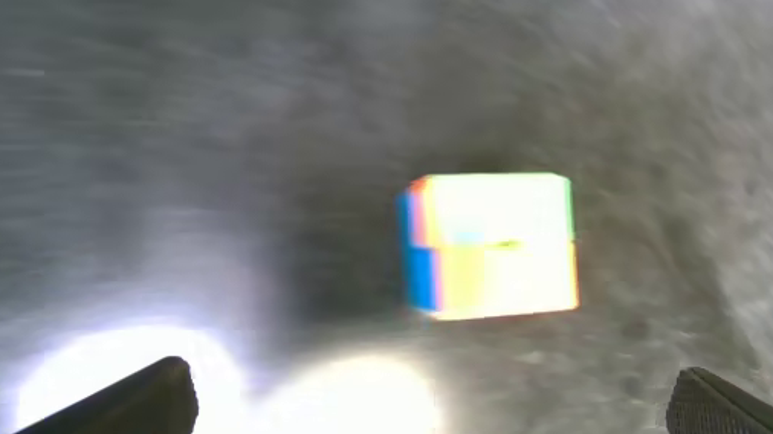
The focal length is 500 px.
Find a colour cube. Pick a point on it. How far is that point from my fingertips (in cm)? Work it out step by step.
Where the fingertips would meet: pixel (434, 372), depth ≈ 9.9 cm
Colour cube: pixel (488, 228), depth ≈ 19.0 cm
Forward = object depth - fingertip depth = 19.0 - 9.9 = 9.1 cm
Right of the fingertips ≈ 2.1 cm
Down from the fingertips ≈ -2.7 cm
Total distance = √(forward² + right² + down²) = √(9.1² + 2.1² + (-2.7)²) = 9.7 cm
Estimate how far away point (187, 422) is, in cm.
9.5
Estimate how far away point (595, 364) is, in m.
0.243
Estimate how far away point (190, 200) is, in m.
0.202
